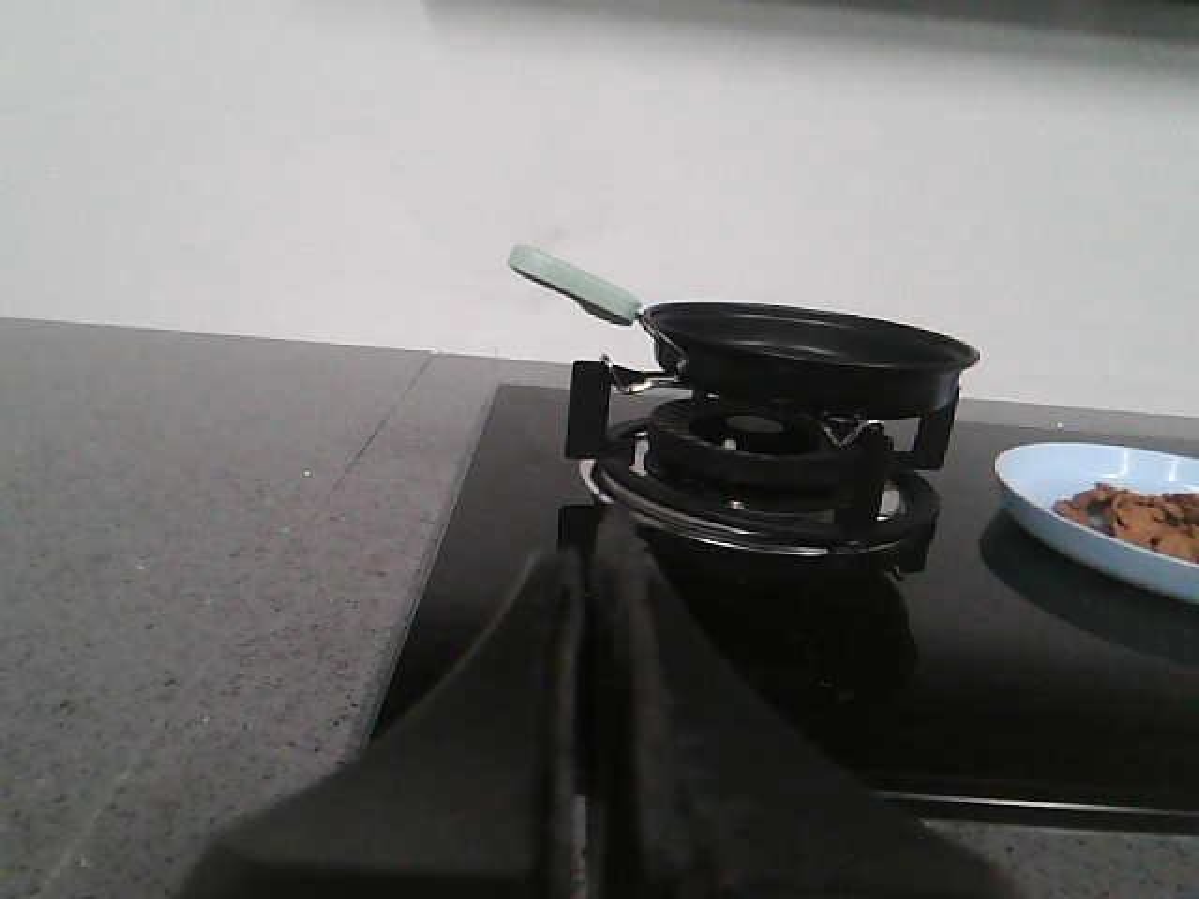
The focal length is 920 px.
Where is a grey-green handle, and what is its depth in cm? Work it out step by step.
Location: (602, 298)
Endpoints: (513, 254), (638, 317)
Apparent size = √((638 − 513)² + (317 − 254)²) = 140 px
Physical size ≈ 6.2 cm
Depth = focal length × physical size / apparent size = 920 × 6.2 / 140 = 40.7 cm
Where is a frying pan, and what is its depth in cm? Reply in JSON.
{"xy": [735, 366], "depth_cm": 40.1}
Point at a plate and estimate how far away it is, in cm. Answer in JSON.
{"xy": [1038, 472], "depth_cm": 51.1}
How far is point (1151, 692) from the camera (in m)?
0.324
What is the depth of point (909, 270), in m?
0.730
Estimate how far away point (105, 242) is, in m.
0.712
